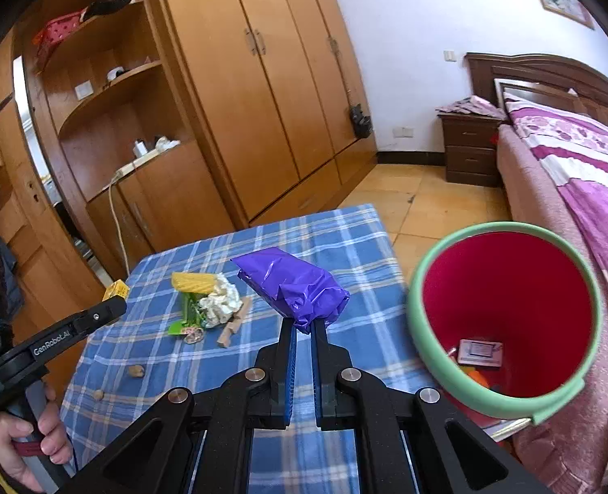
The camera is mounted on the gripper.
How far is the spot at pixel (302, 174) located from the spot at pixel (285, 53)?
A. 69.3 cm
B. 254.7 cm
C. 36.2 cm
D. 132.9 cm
A.

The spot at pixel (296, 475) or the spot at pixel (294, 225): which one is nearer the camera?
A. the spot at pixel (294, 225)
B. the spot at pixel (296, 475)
B.

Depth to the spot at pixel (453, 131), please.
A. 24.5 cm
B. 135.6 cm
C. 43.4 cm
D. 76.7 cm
B.

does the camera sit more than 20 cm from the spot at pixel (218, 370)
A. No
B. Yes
B.

